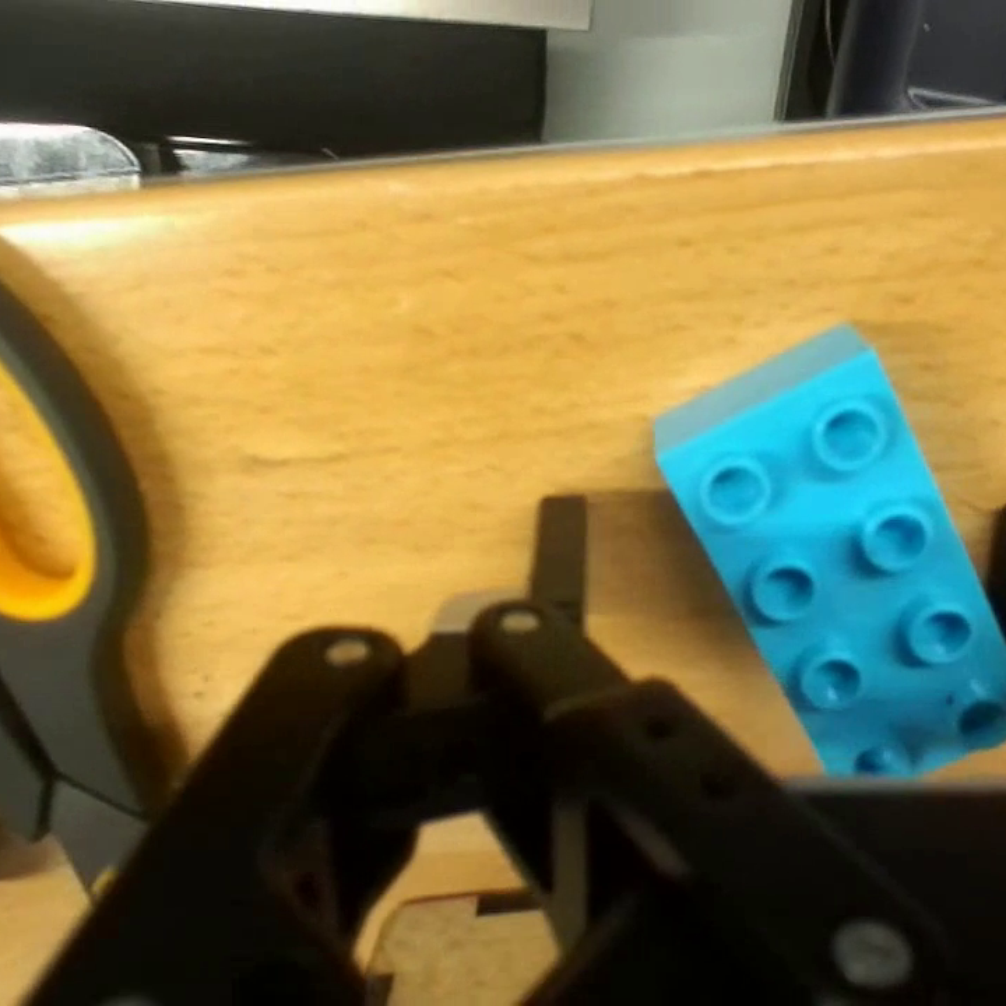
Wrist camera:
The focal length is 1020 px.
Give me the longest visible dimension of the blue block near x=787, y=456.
About 2.6 inches
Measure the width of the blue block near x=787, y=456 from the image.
About 1.3 inches
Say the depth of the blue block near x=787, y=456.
About 5.7 inches
